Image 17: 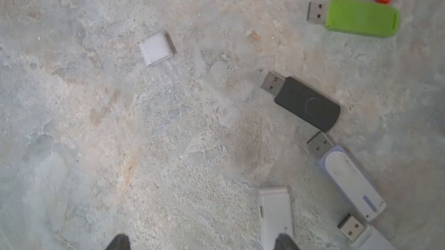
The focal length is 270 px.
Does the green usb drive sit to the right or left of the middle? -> right
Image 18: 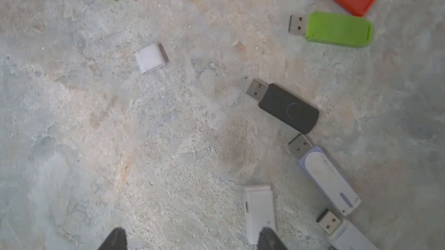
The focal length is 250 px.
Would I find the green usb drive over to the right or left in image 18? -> right
